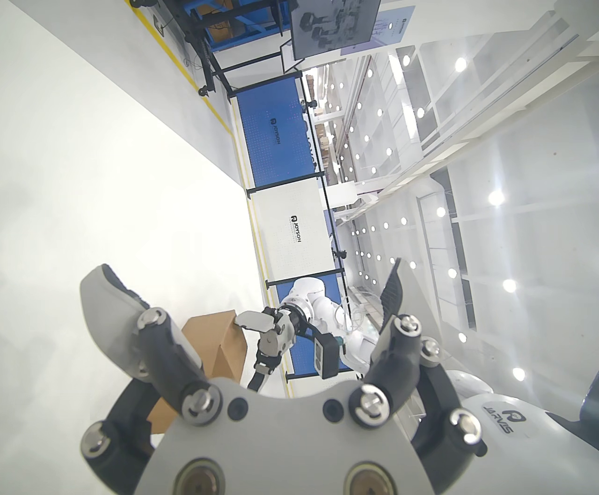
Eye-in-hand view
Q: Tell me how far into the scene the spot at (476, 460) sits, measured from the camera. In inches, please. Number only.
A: 12.4
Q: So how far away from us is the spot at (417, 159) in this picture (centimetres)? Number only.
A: 463.3
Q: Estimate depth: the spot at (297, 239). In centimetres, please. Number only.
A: 317.1
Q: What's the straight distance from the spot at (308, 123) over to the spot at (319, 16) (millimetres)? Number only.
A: 1372
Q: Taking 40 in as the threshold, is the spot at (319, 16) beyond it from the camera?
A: yep
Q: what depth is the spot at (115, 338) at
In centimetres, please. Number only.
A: 7.5
